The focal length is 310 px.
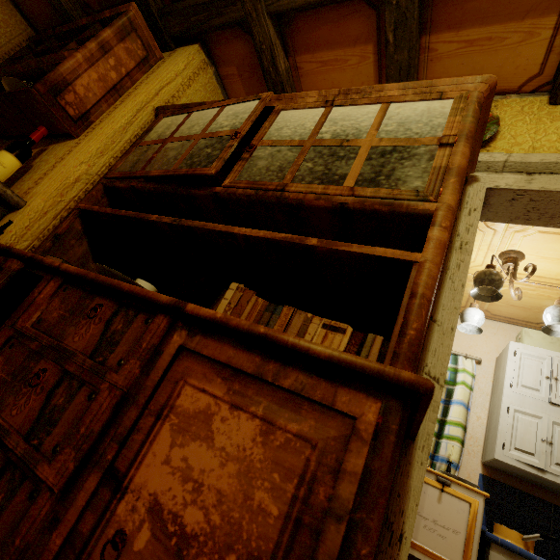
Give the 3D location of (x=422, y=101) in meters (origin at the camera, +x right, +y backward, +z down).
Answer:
(0.57, -1.28, -0.72)

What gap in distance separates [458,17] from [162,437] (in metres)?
2.29

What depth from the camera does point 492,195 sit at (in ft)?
4.91

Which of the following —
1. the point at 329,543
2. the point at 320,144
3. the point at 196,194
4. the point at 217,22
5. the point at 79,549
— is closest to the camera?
the point at 329,543

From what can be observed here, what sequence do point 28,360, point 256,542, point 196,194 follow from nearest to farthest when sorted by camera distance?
point 256,542, point 28,360, point 196,194

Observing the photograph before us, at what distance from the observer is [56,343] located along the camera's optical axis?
36.3 inches

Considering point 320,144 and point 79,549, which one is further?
point 320,144

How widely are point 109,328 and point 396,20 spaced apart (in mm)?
2015

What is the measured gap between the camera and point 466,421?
3.12 meters

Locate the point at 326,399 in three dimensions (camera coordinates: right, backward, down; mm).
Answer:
(89, -592, 232)

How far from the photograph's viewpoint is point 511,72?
1750mm

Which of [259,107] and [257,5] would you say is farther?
[257,5]

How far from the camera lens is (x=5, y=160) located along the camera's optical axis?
1.69 meters

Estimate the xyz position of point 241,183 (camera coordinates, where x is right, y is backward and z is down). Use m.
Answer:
(-0.17, -1.32, -0.41)

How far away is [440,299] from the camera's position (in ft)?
4.06

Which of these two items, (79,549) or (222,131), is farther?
(222,131)

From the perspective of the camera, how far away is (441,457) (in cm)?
298

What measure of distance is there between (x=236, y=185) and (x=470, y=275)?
2.85 meters

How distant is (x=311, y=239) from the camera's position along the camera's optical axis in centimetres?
104

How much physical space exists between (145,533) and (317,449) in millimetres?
366

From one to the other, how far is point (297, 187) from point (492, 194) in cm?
98

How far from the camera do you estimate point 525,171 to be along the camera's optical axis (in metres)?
1.46

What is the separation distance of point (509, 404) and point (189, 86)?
3732mm
